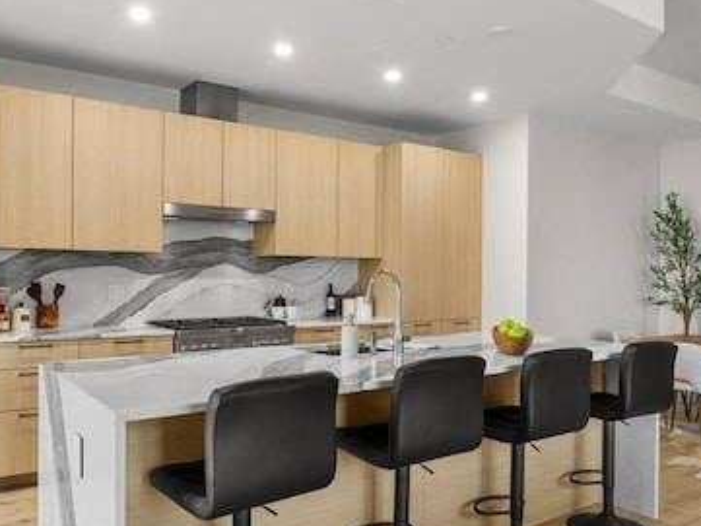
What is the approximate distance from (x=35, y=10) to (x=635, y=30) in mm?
3347

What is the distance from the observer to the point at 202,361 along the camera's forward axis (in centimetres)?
257

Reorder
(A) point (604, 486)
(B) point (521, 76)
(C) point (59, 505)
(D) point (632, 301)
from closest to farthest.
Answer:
(C) point (59, 505), (A) point (604, 486), (B) point (521, 76), (D) point (632, 301)

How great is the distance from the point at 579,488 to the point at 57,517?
2675 mm

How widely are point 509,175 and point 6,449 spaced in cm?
445

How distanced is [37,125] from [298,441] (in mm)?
3038

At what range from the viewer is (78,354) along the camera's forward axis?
12.3 ft

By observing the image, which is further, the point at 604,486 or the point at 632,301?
the point at 632,301

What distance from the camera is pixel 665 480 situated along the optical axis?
4019mm

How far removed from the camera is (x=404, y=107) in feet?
17.8

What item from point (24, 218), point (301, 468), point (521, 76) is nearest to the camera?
point (301, 468)

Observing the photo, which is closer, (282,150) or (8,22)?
(8,22)

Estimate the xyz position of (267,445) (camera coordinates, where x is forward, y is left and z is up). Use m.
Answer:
(1.79, 0.24, -0.53)

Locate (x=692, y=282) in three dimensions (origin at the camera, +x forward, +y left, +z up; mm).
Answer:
(6403, -3404, -201)

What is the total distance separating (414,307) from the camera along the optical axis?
5400mm

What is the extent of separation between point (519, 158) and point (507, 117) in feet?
1.28

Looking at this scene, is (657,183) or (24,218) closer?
(24,218)

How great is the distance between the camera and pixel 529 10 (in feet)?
11.2

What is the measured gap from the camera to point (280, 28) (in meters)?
3.67

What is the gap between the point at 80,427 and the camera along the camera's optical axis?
1.98m

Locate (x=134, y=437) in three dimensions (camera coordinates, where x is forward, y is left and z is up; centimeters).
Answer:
(206, 72, -59)

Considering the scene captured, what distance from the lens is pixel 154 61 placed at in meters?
4.20

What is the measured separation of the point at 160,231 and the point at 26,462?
1694mm
